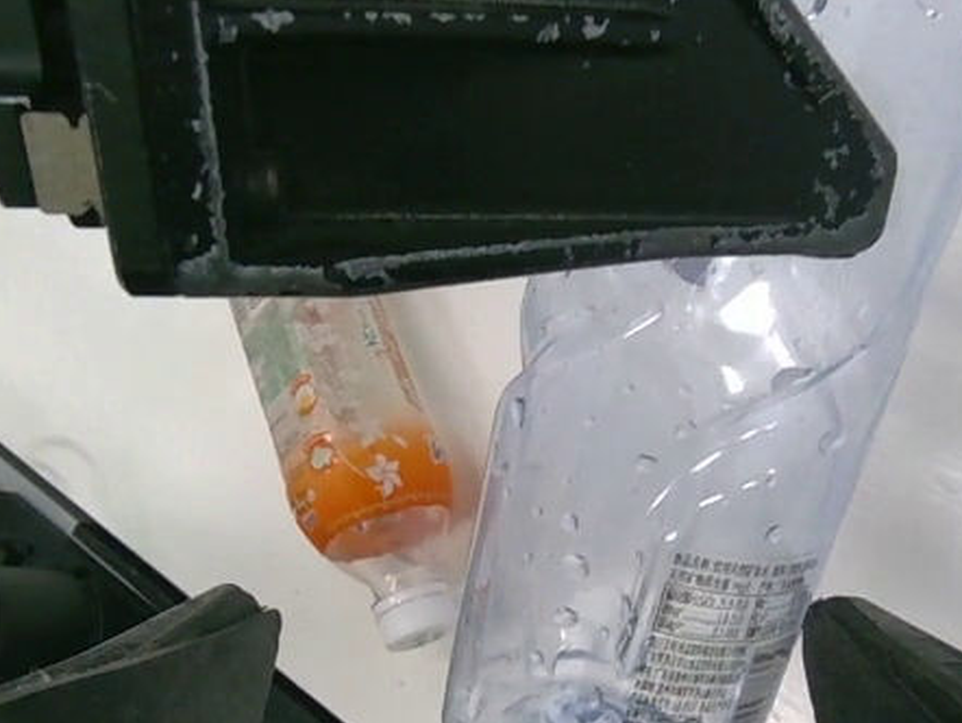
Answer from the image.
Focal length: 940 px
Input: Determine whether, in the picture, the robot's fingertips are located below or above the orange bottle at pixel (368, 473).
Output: below
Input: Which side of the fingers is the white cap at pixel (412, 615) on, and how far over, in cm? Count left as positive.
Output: 4.9
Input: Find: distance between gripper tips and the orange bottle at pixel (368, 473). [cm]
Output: 21.0
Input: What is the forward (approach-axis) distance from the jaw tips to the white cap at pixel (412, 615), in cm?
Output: 10.9
